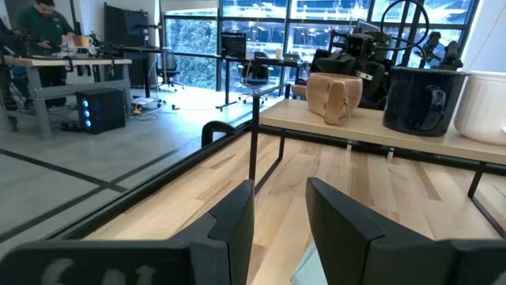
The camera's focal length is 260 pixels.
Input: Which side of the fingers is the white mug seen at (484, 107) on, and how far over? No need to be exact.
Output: 27 centimeters right
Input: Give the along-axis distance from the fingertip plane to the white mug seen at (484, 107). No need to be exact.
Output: Approx. 21 centimeters
